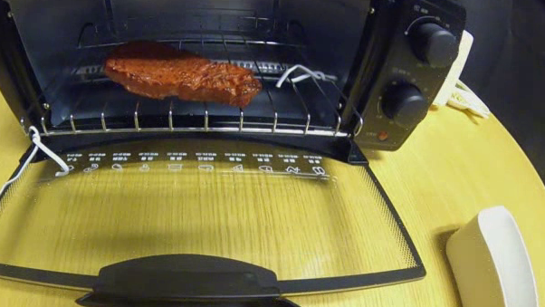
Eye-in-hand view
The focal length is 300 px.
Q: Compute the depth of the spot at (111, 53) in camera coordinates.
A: about 6.6 inches
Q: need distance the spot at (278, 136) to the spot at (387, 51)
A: about 4.5 inches
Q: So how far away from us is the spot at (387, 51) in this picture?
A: about 7.2 inches
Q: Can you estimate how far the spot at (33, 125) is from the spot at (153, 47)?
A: about 4.5 inches
